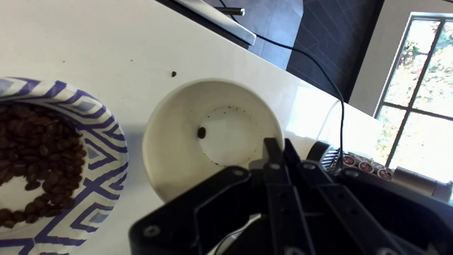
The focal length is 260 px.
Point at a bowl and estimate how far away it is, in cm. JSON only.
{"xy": [213, 105], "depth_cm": 20.4}
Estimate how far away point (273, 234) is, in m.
0.075
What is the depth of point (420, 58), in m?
3.166
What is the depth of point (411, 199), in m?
0.102
